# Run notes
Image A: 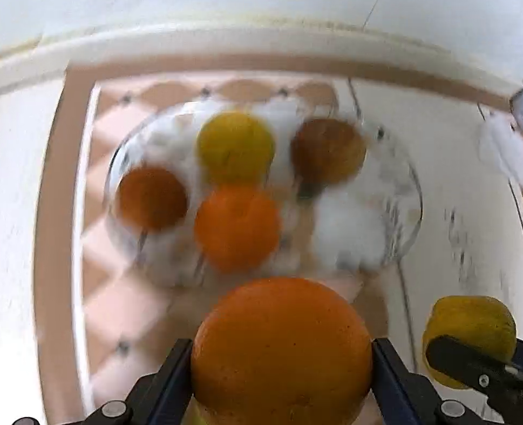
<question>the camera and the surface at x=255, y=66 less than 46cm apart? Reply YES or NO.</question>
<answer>YES</answer>
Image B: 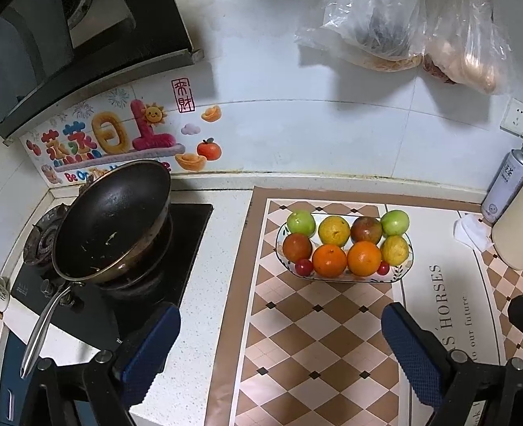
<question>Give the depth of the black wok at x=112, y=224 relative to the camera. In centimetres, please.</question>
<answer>roughly 51.7cm</answer>
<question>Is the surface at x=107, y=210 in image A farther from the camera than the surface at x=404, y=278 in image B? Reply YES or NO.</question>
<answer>NO</answer>
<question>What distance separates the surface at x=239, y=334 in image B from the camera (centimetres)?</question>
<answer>roughly 38.9cm</answer>
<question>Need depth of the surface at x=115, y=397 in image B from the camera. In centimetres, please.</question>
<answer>roughly 4.8cm</answer>
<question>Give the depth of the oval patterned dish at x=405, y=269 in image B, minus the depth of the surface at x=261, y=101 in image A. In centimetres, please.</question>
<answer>5.7cm</answer>
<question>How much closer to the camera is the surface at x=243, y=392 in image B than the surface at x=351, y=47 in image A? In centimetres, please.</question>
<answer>5.2cm</answer>
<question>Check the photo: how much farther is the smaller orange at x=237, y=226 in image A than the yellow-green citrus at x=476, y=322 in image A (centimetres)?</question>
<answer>roughly 9.1cm</answer>
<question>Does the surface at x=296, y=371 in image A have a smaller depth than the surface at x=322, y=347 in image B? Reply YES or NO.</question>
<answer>YES</answer>
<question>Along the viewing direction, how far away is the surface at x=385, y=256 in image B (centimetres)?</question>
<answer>roughly 41.4cm</answer>
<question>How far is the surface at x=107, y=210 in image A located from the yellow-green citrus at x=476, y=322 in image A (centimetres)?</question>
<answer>roughly 29.4cm</answer>
